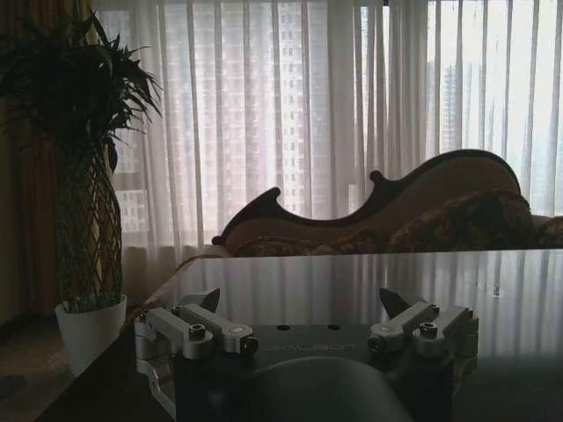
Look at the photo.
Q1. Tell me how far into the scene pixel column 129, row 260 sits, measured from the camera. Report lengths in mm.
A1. 2453mm.

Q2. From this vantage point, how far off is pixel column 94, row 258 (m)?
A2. 1.873m.

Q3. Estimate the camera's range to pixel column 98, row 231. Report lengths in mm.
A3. 1839mm.

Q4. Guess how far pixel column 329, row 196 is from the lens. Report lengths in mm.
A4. 2422mm.

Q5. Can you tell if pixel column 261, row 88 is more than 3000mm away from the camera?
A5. No.

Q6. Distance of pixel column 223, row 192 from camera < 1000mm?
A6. No.

